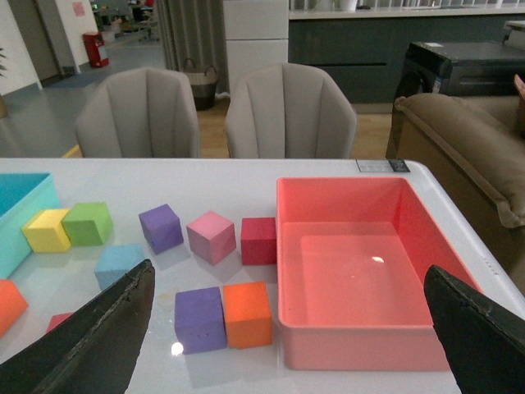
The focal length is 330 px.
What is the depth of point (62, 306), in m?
0.51
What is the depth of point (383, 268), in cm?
55.9
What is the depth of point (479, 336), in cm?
7.7
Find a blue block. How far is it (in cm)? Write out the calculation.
Pixel: (117, 258)
Edge pixels: (96, 275), (137, 244)
Apparent size = √((137 - 96)² + (275 - 244)²) = 51 px
Physical size ≈ 7.6 cm
Depth = focal length · physical size / apparent size = 330 · 7.6 / 51 = 49.2 cm
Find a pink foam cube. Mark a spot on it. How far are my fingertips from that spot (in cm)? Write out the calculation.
Where the fingertips would meet: pixel (288, 274), depth ≈ 10.0 cm
Pink foam cube: pixel (210, 233), depth ≈ 55.7 cm
Ahead = object depth - fingertip depth = 55.7 - 10.0 = 45.7 cm
Right of the fingertips ≈ -9.7 cm
Down from the fingertips ≈ 3.3 cm
Straight-line distance = √(ahead² + right² + down²) = √(45.7² + (-9.7)² + 3.3²) = 46.8 cm
